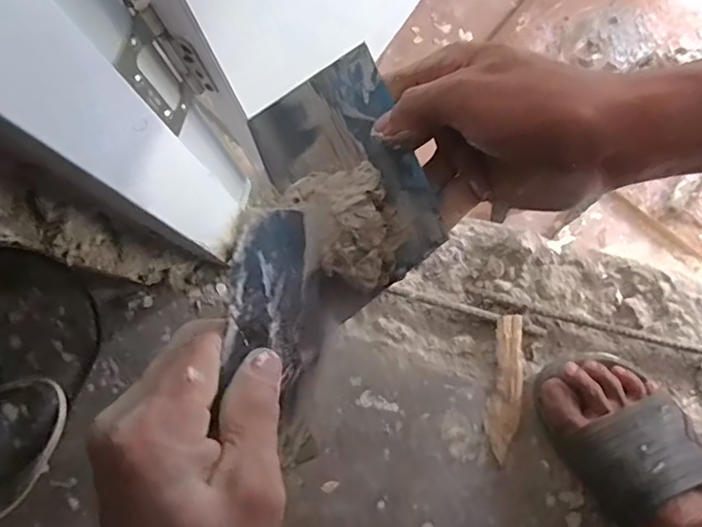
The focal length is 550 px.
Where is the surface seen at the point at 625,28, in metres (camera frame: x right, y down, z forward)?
(0.470, -0.402, 0.920)

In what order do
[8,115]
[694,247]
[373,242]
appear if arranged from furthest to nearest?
1. [694,247]
2. [373,242]
3. [8,115]

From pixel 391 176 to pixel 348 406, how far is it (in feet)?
1.112

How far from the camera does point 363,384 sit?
577 millimetres

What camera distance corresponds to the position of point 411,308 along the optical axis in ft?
1.984

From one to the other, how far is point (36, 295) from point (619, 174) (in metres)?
0.591

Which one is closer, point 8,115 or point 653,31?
point 8,115

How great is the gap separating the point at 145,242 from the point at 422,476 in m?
0.359

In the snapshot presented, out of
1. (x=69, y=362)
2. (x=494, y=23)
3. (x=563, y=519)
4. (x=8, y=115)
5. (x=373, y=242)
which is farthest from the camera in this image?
(x=494, y=23)

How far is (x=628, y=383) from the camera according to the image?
53.1cm

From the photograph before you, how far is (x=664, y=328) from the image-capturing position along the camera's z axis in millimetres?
583

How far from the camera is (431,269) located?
61.4 cm

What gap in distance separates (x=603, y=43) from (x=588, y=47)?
3.0 cm

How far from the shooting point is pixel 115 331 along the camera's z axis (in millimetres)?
604

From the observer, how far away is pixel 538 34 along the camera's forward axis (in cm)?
95.6

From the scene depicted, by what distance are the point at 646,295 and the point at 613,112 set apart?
1.395ft

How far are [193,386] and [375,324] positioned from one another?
386 mm

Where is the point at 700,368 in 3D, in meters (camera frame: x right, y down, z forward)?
(0.373, 0.112, 0.571)

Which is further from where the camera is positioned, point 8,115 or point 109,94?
point 109,94

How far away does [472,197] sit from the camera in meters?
0.296

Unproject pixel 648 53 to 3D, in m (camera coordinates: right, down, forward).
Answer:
(0.499, -0.351, 0.901)

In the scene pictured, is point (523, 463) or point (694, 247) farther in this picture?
point (694, 247)

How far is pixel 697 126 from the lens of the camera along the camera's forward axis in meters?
0.234
